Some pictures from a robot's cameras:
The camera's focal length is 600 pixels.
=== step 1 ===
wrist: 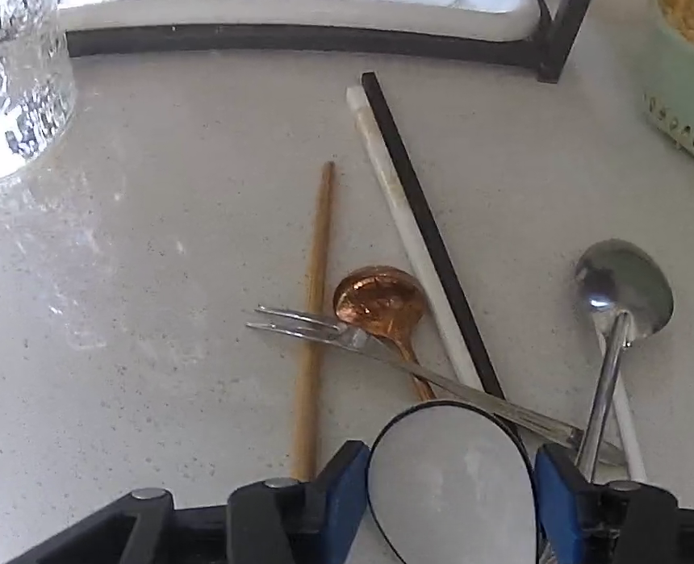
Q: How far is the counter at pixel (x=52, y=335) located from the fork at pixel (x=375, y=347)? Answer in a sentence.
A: The counter at pixel (x=52, y=335) and the fork at pixel (x=375, y=347) are 11.1 cm apart.
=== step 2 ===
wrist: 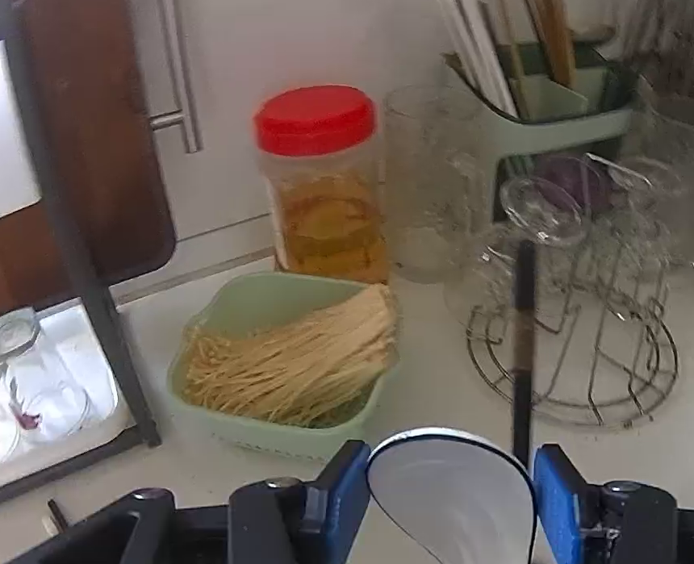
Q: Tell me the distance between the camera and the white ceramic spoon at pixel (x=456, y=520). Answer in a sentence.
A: As far as I can tell, the white ceramic spoon at pixel (x=456, y=520) is 14.7 cm from the camera.
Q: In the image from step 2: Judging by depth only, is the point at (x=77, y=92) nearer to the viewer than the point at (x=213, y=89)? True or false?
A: True
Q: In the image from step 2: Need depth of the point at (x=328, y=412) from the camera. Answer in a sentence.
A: The camera sees the point at (x=328, y=412) at a depth of 36.7 cm.
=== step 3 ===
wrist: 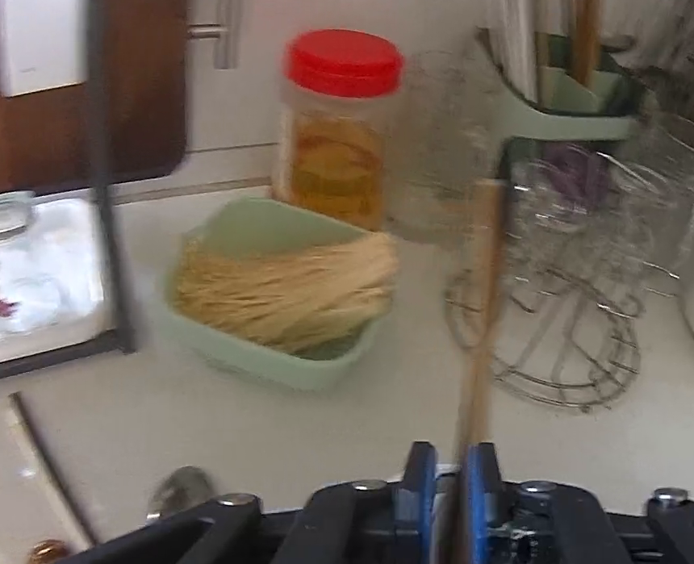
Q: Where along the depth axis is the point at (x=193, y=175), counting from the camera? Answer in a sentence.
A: The estimated depth of the point at (x=193, y=175) from the camera is 52.8 cm.
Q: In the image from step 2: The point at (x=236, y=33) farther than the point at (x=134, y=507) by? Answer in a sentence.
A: Seen from the camera, the point at (x=236, y=33) lies further off than the point at (x=134, y=507) by about 33.9 cm.
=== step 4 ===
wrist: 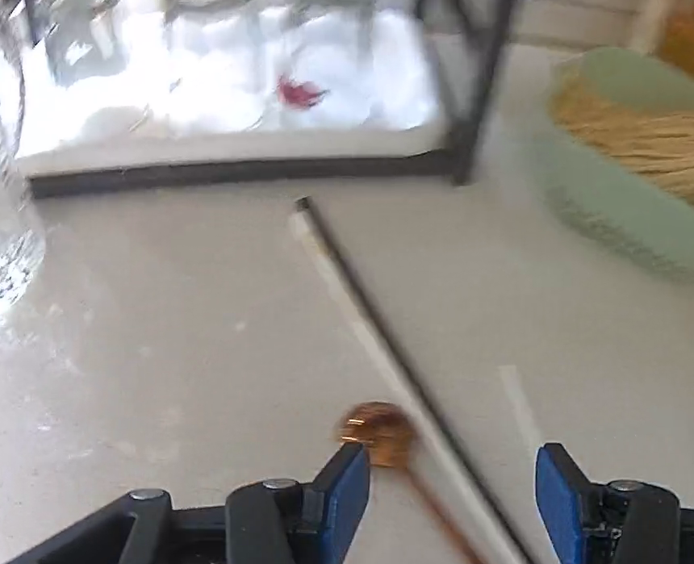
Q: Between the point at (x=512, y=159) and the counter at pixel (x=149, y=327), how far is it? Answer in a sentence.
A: From the counter at pixel (x=149, y=327) to the point at (x=512, y=159) it is 22.3 cm.
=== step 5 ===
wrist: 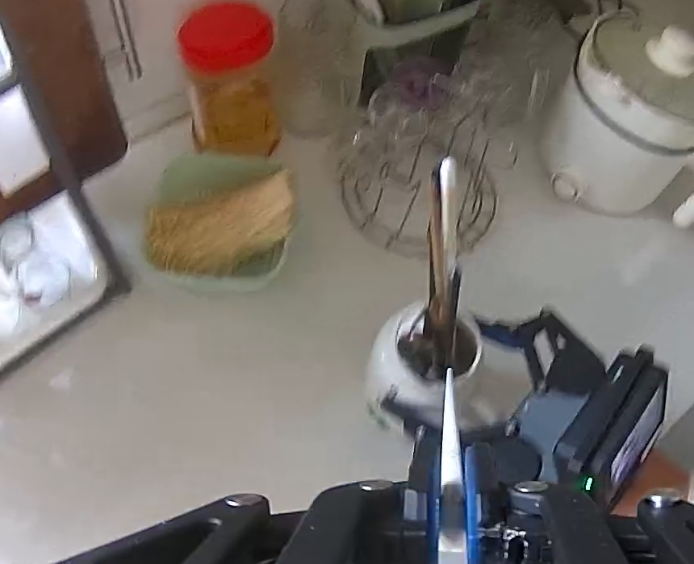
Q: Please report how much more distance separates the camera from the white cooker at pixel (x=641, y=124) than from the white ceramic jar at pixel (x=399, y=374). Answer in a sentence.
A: Along the viewing axis, the white cooker at pixel (x=641, y=124) lies beyond the white ceramic jar at pixel (x=399, y=374) by 9.2 cm.
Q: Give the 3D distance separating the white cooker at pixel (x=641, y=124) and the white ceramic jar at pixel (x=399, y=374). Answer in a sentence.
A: In the real scene, the white cooker at pixel (x=641, y=124) and the white ceramic jar at pixel (x=399, y=374) are separated by 34.2 cm, point to point.
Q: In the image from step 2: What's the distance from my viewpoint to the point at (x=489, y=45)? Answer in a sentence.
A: As far as I can tell, the point at (x=489, y=45) is 41.2 cm from the camera.
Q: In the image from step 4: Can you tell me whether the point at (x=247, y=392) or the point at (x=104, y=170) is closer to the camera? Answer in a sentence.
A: When the point at (x=247, y=392) and the point at (x=104, y=170) are compared by distance to the camera, the closer is the point at (x=247, y=392).
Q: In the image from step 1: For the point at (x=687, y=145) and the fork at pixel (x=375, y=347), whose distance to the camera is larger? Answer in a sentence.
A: Depth comparison of the point at (x=687, y=145) and the fork at pixel (x=375, y=347): the farther is the point at (x=687, y=145).
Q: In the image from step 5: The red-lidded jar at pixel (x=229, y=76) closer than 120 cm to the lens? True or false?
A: True
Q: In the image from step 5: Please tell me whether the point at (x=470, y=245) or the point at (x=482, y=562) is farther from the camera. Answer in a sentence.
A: In terms of distance to the camera, between the point at (x=470, y=245) and the point at (x=482, y=562) the larger belongs to the point at (x=470, y=245).
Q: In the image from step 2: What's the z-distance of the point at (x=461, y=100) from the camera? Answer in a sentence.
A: The distance between the lens and the point at (x=461, y=100) is 47.2 cm.
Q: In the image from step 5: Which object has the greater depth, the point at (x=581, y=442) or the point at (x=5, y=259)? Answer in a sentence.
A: In terms of distance to the camera, between the point at (x=581, y=442) and the point at (x=5, y=259) the larger belongs to the point at (x=5, y=259).
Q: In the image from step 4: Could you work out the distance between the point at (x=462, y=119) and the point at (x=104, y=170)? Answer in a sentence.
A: Going straight from the point at (x=462, y=119) to the point at (x=104, y=170) covers 18.8 cm.
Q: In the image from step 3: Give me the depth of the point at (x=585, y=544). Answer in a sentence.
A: The depth at the point at (x=585, y=544) is 7.5 cm.
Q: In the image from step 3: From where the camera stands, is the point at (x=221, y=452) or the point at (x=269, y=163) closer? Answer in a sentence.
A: For the point at (x=221, y=452) versus the point at (x=269, y=163), closer to the camera is the point at (x=221, y=452).
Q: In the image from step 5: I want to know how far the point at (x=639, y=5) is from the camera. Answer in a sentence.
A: Relative to the camera, the point at (x=639, y=5) sits at a depth of 90.4 cm.
